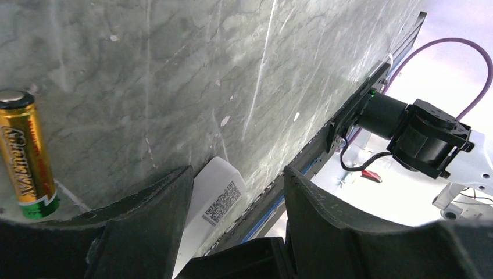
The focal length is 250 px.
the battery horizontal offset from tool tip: Left by 0.057 metres.
